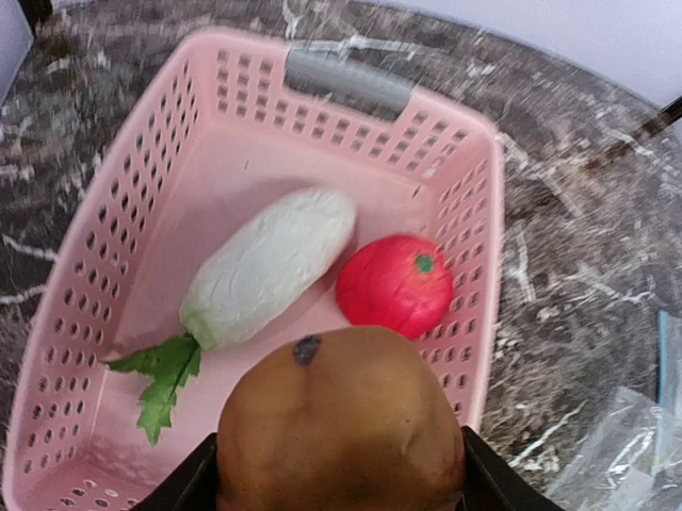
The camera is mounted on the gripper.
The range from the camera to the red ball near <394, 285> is 0.187m.
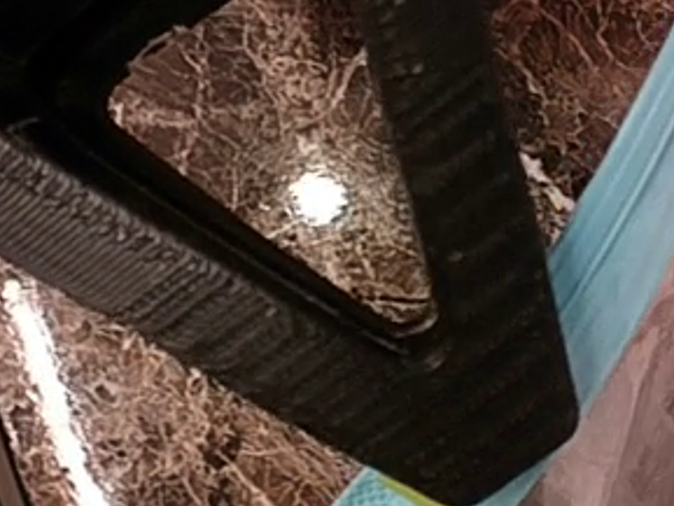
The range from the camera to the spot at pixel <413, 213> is 0.064m.
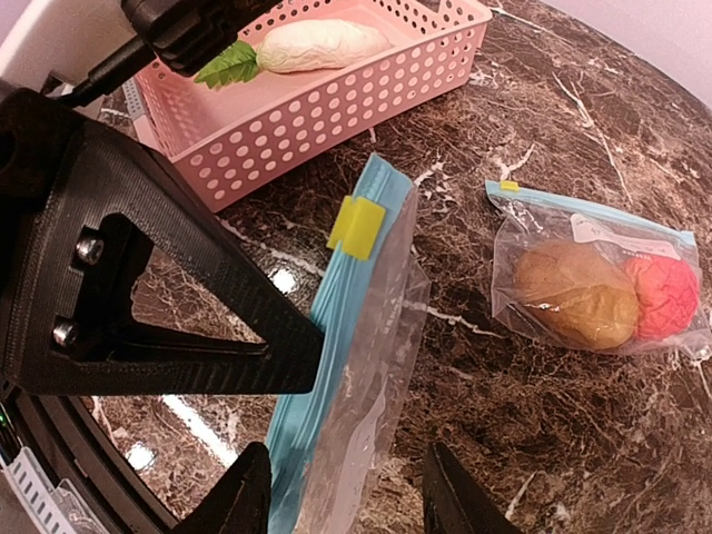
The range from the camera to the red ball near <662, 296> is 0.183m.
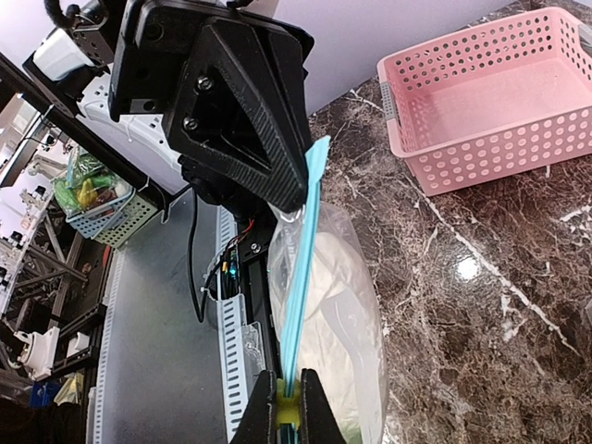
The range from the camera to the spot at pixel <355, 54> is 0.541m.
